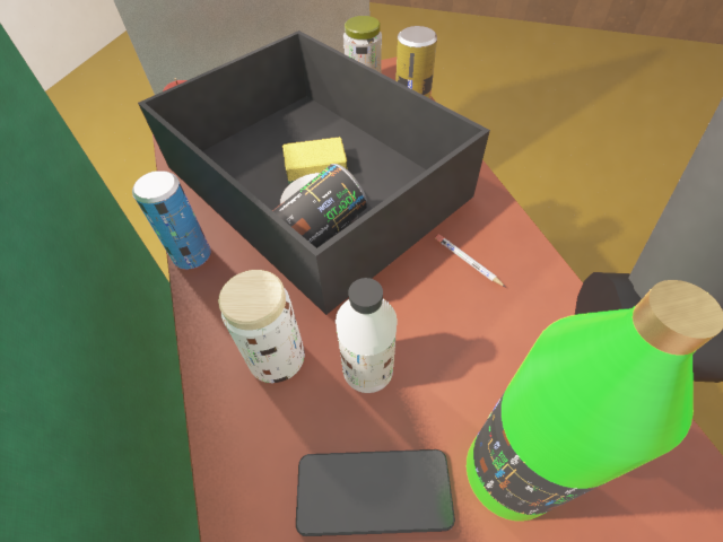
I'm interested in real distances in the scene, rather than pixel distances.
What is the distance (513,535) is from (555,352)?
0.848ft

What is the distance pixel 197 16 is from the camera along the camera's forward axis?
934 millimetres

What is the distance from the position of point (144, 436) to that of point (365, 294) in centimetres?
57.8

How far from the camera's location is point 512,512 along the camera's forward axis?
0.391 meters

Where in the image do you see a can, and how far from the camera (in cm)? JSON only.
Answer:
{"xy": [323, 204], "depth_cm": 54.0}

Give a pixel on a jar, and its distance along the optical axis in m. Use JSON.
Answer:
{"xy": [262, 324], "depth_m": 0.403}

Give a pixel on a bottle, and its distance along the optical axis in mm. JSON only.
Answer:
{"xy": [593, 402], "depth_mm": 227}

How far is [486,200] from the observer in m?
0.671

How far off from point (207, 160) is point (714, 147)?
0.504 meters

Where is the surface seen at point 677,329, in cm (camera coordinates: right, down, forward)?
(13.4, 2.5, 18.7)

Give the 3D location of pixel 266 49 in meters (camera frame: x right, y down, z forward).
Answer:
(-0.157, -0.365, 0.725)

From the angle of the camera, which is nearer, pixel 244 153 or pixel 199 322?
pixel 199 322

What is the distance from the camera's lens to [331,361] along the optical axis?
20.42 inches

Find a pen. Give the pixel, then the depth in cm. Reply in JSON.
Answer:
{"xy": [469, 260], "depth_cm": 59.3}

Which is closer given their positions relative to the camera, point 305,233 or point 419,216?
point 305,233

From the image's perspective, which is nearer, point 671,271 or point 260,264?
point 671,271

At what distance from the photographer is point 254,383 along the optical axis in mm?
505

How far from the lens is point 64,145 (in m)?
0.781

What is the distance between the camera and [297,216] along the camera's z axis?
534mm

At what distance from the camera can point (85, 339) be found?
0.640 meters

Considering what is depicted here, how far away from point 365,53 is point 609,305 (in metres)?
0.623
